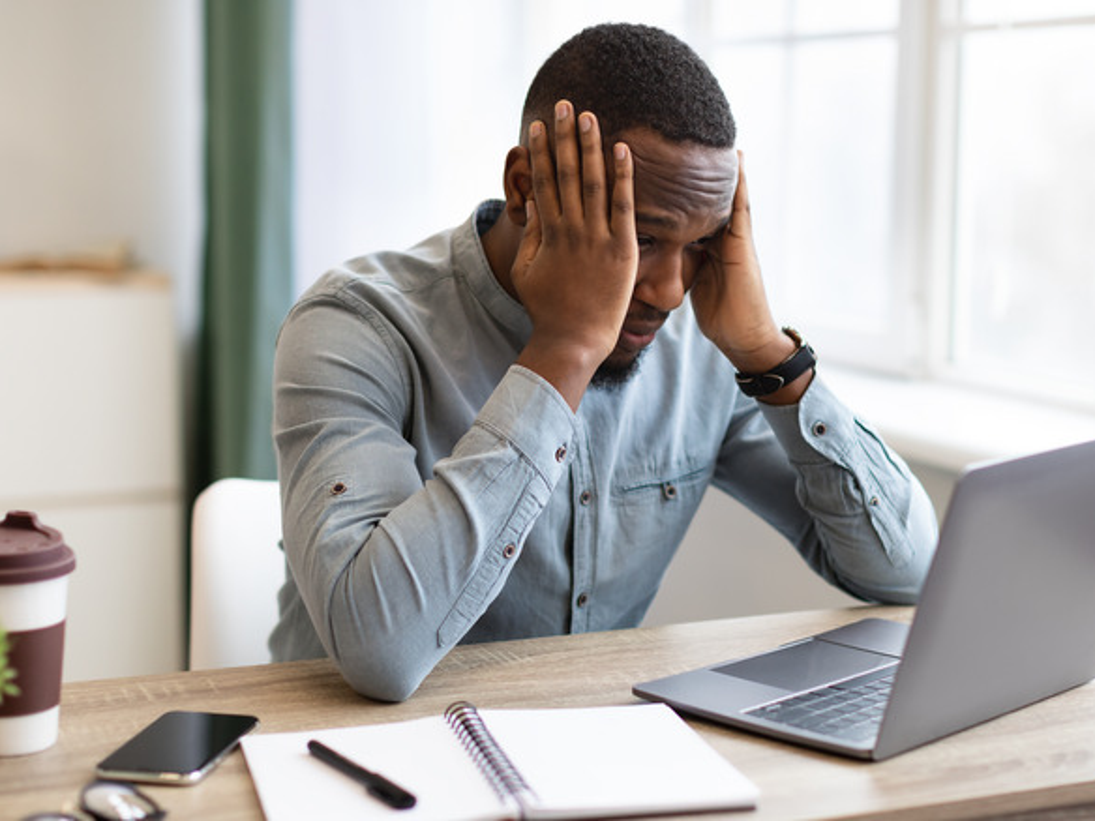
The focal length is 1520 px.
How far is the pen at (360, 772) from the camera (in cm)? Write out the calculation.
Edge pixels: (307, 743), (414, 808)
Physical size across the line of sight ≈ 8.7 cm
Size in pixels = √((414 − 307)² + (808 − 743)²) = 125 px
Distance from the camera = focal length × physical size / size in pixels = 1520 × 8.7 / 125 = 105.8 cm
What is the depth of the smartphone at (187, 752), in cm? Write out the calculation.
Edge pixels: (96, 774), (258, 718)
Physical size across the line of sight ≈ 12.7 cm
Size in pixels = √((258 − 96)² + (774 − 718)²) = 171 px
Distance from the camera = focal length × physical size / size in pixels = 1520 × 12.7 / 171 = 112.9 cm
